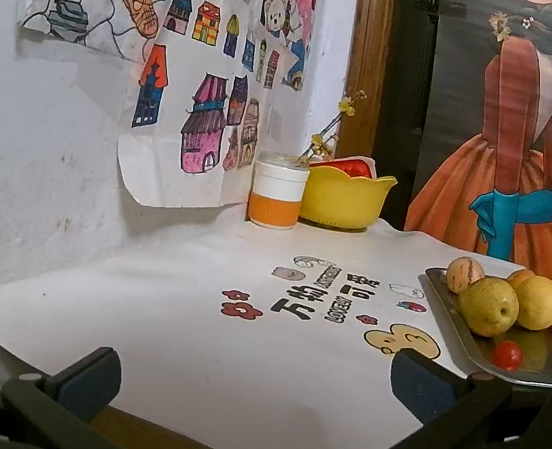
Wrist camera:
Query: Does the spot at [381, 170] sit beyond the 2000 millimeters mark from the camera?
a. No
b. Yes
Result: a
Query: Does the spot at [549, 252] sit beyond the 2000 millimeters mark from the camera?
a. Yes
b. No
Result: b
Query: Does the spot at [94, 218] sit beyond the 140 millimeters mark from the camera?
a. No
b. Yes
Result: b
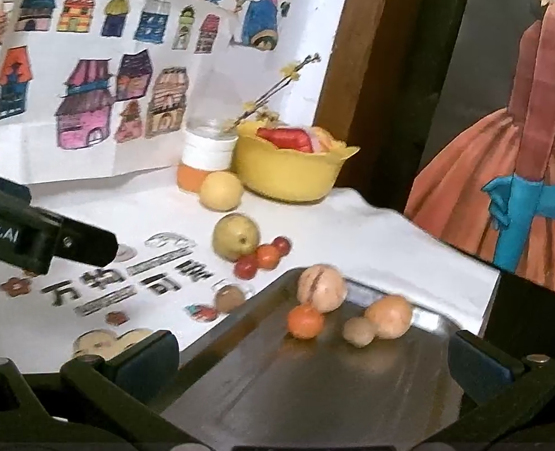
Query: Does the spot at [44, 221] sit beyond the 200 millimeters mark from the camera?
a. Yes
b. No
Result: b
Query: Does the spot at [207, 367] sit beyond the 150 millimeters mark from the camera?
a. No
b. Yes
Result: b
Query: Does the spot at [244, 232] sit beyond the 200 millimeters mark from the camera?
a. Yes
b. No
Result: a
